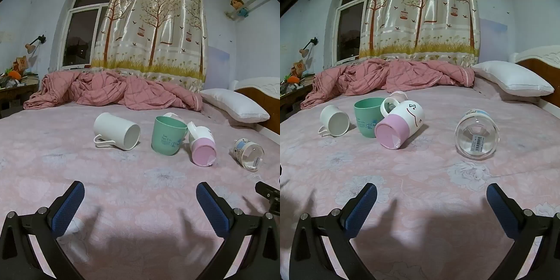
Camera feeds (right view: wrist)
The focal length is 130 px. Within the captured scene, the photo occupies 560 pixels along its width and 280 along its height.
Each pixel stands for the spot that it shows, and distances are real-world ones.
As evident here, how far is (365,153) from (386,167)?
72mm

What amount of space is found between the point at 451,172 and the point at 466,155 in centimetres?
5.3

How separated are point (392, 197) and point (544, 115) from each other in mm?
790

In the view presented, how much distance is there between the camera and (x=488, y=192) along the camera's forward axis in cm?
9.2

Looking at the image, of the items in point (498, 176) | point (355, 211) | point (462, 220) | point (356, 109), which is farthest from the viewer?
point (356, 109)

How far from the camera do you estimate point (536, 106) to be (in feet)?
1.936

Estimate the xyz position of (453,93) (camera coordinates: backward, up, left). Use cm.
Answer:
(-75.6, 28.8, -19.7)

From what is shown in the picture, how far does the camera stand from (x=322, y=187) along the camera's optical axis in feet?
0.527

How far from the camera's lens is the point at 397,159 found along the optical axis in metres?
0.230

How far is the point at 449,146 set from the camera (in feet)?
0.862

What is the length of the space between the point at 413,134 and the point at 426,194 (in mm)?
179

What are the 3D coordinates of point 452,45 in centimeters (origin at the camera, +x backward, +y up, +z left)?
(-95.1, 85.6, -26.9)

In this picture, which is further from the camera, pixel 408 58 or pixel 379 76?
pixel 408 58

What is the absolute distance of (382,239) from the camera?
0.329ft

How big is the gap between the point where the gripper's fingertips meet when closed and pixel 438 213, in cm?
3.9

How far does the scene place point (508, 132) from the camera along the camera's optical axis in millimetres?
311

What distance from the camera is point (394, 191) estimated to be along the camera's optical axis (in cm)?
16.4

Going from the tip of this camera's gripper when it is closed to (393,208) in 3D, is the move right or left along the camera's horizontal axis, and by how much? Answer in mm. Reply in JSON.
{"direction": "left", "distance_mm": 45}

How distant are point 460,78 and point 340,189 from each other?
1.083m

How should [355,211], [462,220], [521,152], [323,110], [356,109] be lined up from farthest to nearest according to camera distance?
1. [323,110]
2. [356,109]
3. [521,152]
4. [462,220]
5. [355,211]

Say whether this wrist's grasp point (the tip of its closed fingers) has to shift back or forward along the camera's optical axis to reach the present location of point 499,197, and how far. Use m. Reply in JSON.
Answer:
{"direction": "back", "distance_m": 0.055}

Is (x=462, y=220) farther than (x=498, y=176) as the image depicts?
No

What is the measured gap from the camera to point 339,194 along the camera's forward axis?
154 millimetres

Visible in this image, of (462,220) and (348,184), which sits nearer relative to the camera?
(462,220)

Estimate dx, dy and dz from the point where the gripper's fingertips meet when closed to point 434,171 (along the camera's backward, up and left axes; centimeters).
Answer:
(-7.0, -0.6, -0.9)

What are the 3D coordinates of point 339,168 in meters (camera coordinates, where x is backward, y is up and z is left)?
(-0.206, -0.050, 0.149)

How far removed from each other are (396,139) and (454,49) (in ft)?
3.772
